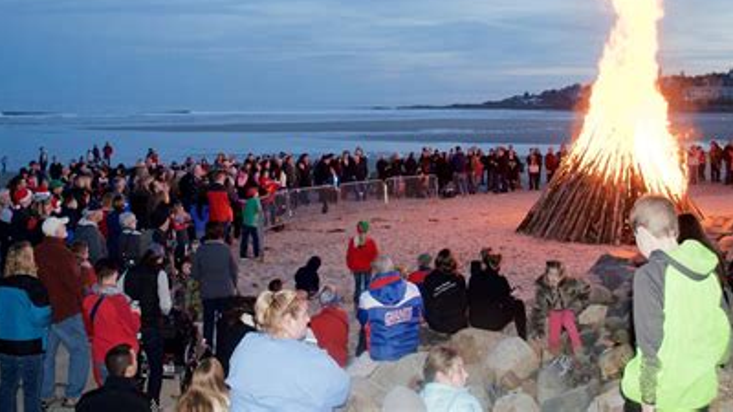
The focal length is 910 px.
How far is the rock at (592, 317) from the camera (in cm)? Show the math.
Edge pixels: (577, 316), (606, 316)
Real span: about 30.0 cm
Apparent span = 606 - 577 = 29 px
Distance from the camera = focal length * real span / apparent span = 910 * 30.0 / 29 = 941.4 cm
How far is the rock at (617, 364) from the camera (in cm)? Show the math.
Edge pixels: (626, 344), (603, 380)
Real span: about 36.4 cm
Apparent span = sqrt((626 - 603)^2 + (380 - 344)^2) = 43 px
Distance from the camera = focal length * real span / apparent span = 910 * 36.4 / 43 = 770.3 cm
